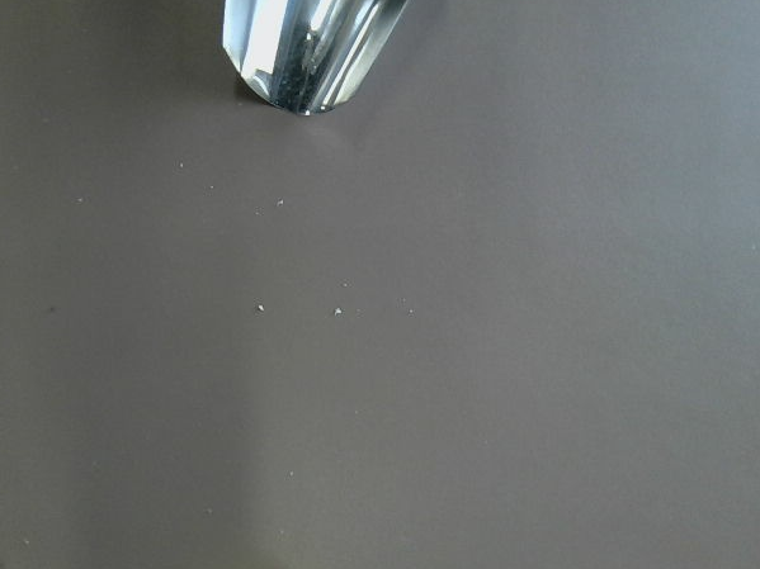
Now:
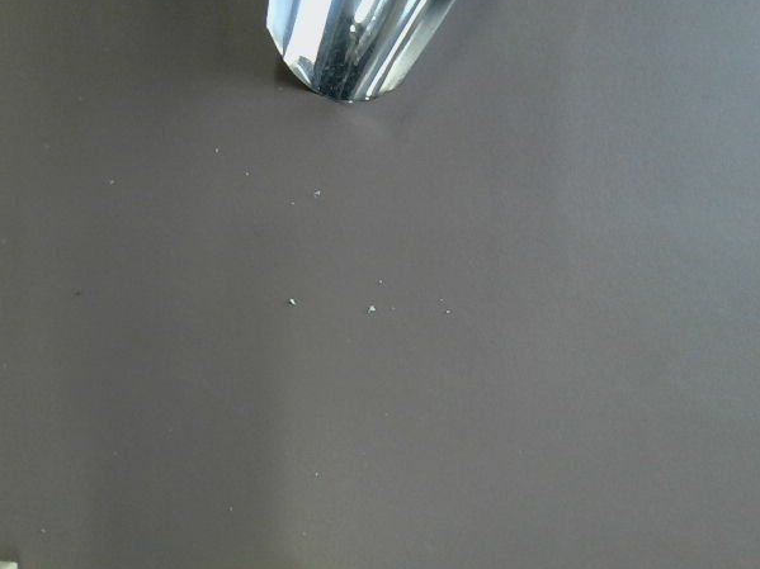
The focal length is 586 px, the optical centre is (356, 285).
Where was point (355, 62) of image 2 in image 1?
[312, 71]
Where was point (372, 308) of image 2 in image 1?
[338, 311]
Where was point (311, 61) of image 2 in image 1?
[268, 74]
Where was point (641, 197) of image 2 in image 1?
[590, 193]
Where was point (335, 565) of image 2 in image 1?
[313, 561]
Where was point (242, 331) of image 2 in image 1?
[213, 338]
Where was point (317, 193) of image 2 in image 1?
[280, 202]
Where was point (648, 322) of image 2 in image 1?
[603, 312]
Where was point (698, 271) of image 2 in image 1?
[647, 262]
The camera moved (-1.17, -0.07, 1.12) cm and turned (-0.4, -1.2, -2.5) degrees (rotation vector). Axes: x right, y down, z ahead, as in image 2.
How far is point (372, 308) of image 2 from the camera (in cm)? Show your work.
In image 1: (338, 311)
Lens distortion: small
Without the rotation = (338, 311) rotated by (0.4, 1.2, 2.5) degrees = (349, 306)
Disparity in x = 349 - 372 = -23 px
Pixels from centre = 349 - 356 = -7 px
Depth = (focal length · move right - pixels from centre · move ahead) / disparity = (586 · (-1.17) - (-7) · 1.12) / (-23) = (-685.62 - (-7.84)) / (-23) = -677.78 / (-23) = 29.5 cm
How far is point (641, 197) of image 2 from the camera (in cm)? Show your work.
In image 1: (590, 193)
Lens distortion: small
Without the rotation = (590, 193) rotated by (0.4, 1.2, 2.5) degrees = (609, 199)
Disparity in x = 609 - 641 = -32 px
Pixels from centre = 609 - 356 = 253 px
Depth = (focal length · move right - pixels from centre · move ahead) / disparity = (586 · (-1.17) - 253 · 1.12) / (-32) = (-685.62 - 283.36) / (-32) = -968.98 / (-32) = 30.3 cm
